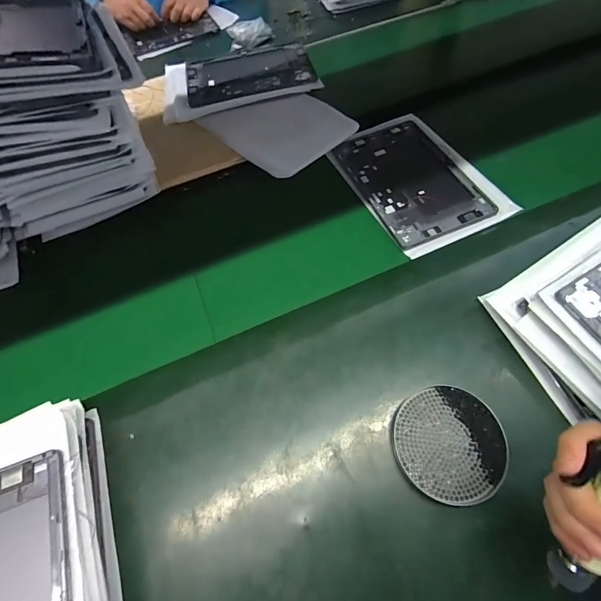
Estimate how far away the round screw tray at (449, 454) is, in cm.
38.4
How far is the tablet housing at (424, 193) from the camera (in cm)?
59.7
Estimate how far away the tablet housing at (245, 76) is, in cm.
74.5
